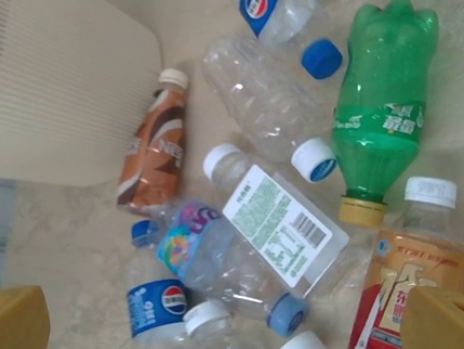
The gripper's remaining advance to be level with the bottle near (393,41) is 23 centimeters.
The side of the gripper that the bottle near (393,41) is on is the right.
